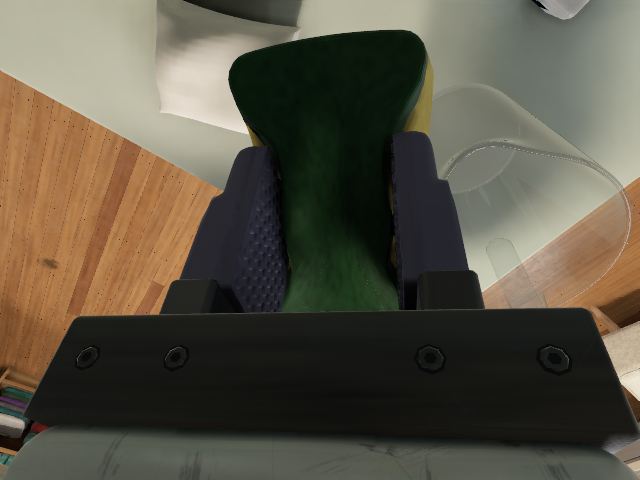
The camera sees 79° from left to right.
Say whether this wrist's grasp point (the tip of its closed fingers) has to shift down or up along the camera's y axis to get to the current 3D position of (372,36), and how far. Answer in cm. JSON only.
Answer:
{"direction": "up", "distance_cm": 3.9}

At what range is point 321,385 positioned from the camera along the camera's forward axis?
61 mm

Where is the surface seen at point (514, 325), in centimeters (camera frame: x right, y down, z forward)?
(3.1, 1.4, 6.2)

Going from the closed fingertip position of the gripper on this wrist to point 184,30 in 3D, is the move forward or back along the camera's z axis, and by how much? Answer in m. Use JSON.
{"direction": "forward", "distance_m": 0.118}

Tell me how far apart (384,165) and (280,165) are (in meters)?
0.031

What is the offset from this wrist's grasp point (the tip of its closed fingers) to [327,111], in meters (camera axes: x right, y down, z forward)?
(-0.003, -0.021, -0.011)

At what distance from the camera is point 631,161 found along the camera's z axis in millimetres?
333

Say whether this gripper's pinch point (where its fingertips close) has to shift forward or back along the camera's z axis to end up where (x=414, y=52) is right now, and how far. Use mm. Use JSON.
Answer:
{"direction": "back", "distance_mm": 23}

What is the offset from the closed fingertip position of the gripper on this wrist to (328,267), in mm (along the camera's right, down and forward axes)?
(-3, 27, 2)

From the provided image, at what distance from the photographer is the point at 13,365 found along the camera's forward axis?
7.486ft

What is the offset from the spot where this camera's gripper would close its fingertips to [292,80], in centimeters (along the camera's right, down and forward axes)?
(-1.4, -3.0, -1.3)

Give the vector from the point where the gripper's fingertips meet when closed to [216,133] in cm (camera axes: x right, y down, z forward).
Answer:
(-9.8, -7.6, 21.5)

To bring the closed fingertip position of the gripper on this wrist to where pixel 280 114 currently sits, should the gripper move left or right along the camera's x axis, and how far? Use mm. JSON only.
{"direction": "left", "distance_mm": 18}

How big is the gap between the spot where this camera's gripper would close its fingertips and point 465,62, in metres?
0.227

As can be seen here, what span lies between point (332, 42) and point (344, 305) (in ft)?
0.275

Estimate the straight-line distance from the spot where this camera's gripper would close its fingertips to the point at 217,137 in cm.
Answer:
24.9

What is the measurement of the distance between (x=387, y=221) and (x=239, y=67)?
0.064 meters

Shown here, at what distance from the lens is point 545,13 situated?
272 mm

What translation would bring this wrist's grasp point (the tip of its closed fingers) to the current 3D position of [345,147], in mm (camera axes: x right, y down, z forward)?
(2, -11, -9)

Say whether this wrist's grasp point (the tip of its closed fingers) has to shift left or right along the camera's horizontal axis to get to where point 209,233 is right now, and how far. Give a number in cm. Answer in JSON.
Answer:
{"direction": "left", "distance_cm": 3.3}
